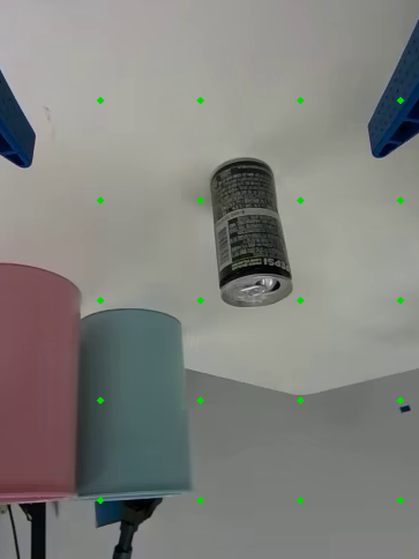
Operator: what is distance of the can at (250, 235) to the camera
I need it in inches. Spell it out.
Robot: thirteen inches
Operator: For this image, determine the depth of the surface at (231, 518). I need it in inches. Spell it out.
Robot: sixty-nine inches
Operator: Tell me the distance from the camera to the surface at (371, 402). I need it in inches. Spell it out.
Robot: sixty inches
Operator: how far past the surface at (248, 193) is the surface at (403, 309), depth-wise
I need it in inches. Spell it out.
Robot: thirteen inches
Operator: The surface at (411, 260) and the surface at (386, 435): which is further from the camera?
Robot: the surface at (386, 435)
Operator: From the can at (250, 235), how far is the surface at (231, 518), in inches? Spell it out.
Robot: sixty-eight inches
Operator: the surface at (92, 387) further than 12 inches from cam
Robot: yep
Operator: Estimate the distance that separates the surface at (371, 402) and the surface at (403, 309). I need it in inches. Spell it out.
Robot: thirty-nine inches
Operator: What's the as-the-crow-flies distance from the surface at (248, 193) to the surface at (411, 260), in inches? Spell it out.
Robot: eleven inches
